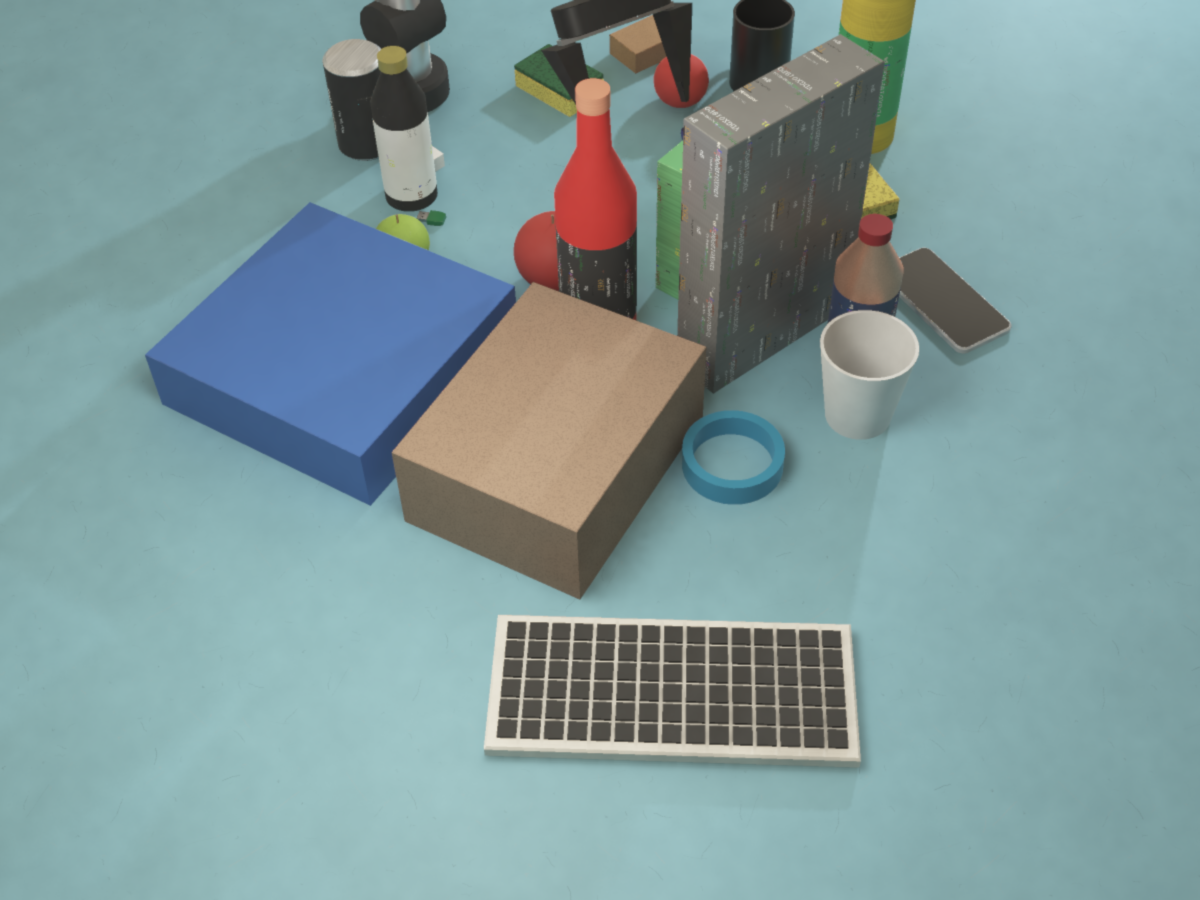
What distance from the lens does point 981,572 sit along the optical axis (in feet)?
4.409

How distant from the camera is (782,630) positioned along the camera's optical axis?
4.225ft

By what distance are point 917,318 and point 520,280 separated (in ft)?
1.347

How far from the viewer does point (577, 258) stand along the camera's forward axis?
4.645 feet

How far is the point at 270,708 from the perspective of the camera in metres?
1.267

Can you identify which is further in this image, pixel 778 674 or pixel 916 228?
pixel 916 228

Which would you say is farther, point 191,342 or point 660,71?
point 660,71

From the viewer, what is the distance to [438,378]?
1423mm

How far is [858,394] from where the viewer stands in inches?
54.52

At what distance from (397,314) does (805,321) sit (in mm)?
403

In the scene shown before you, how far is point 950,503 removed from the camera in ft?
4.574

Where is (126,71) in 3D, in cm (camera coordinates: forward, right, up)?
(184.5, -57.3, 45.8)

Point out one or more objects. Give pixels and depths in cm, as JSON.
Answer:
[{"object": "can", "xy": [353, 95], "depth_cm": 165.4}, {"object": "keyboard", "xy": [673, 691], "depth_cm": 125.1}]

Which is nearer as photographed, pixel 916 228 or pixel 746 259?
pixel 746 259

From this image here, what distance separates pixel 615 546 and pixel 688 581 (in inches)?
2.92

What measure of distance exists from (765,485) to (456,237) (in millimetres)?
473

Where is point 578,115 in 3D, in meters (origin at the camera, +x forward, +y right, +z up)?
(1.325, -0.019, 0.291)

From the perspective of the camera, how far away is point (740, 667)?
126.5cm
